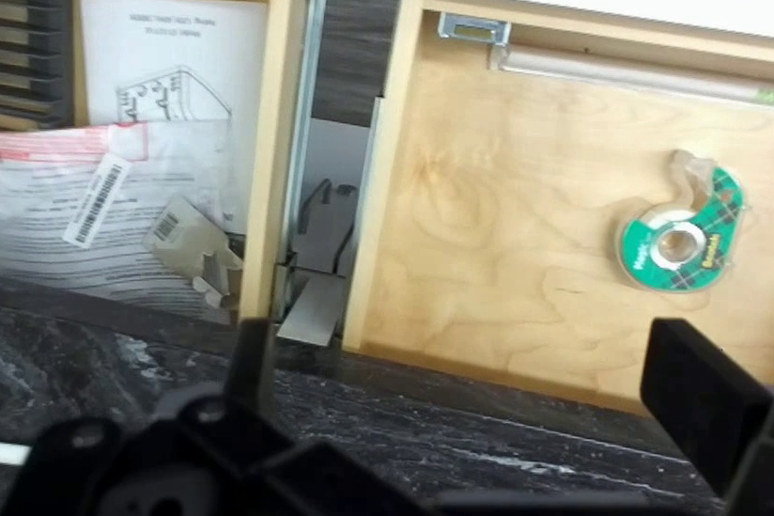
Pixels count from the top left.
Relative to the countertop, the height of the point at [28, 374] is 0.0 in.
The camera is 13.9 in above the countertop.
